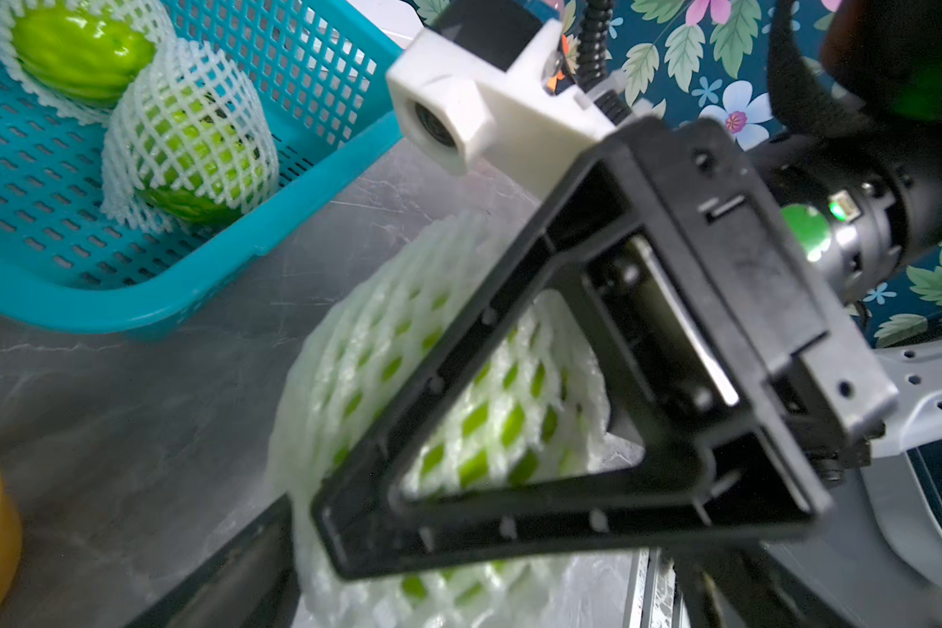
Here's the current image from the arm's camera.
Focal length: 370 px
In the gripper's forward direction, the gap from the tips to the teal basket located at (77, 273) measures 0.124 m.
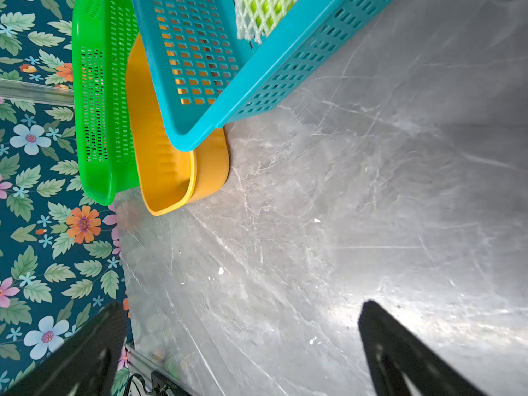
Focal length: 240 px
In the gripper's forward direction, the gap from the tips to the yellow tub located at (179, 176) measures 0.300 m.
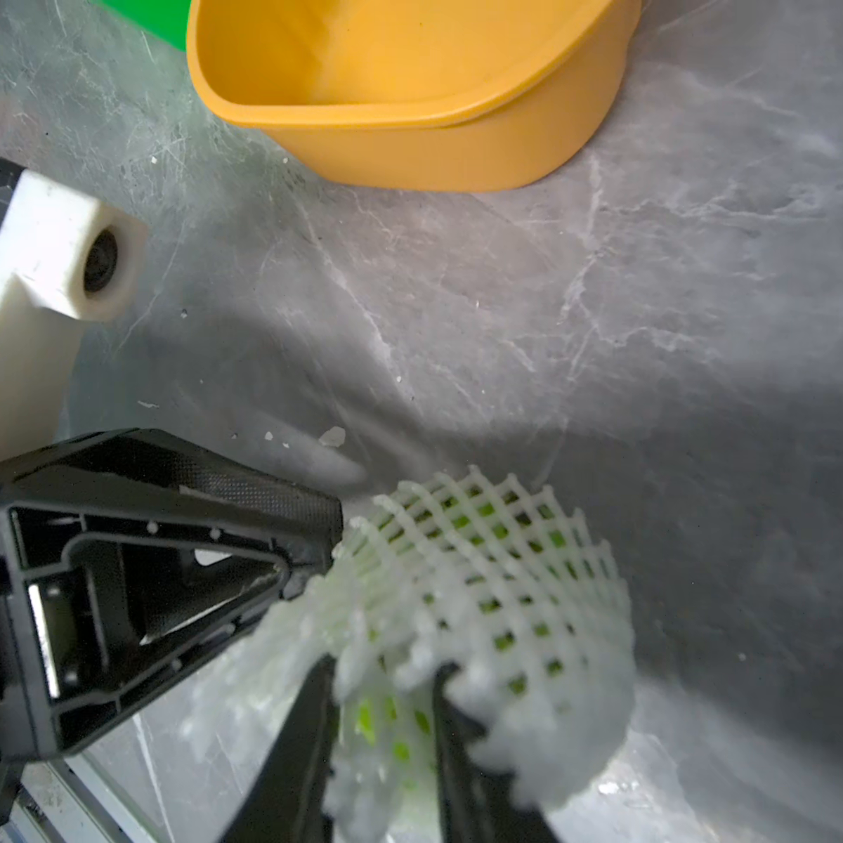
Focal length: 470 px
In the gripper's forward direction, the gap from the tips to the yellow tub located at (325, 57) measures 0.211 m.
